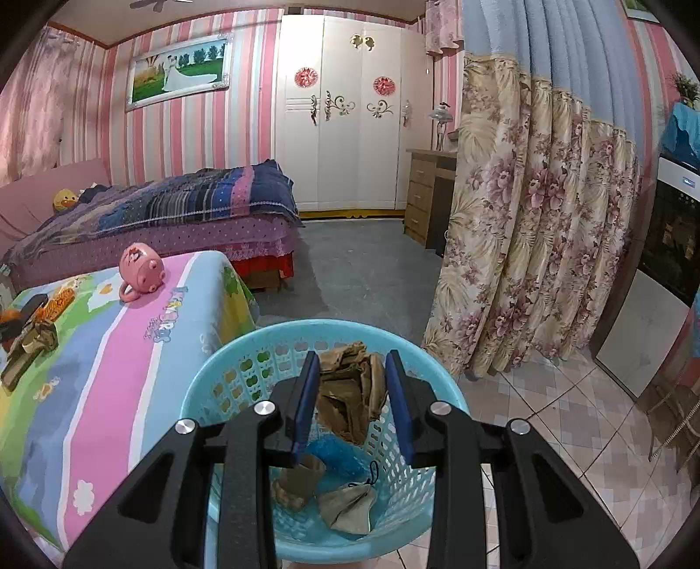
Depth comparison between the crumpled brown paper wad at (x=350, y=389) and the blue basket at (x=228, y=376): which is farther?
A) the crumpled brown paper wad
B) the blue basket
B)
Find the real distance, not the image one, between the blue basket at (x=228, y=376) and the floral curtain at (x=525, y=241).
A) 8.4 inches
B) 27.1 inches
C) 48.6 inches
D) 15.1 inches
B)
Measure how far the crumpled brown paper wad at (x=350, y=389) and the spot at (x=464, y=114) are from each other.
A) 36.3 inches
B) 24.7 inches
B)
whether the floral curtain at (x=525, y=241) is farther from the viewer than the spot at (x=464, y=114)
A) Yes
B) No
A)
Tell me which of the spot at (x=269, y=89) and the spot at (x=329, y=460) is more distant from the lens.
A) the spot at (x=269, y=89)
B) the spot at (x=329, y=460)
A)
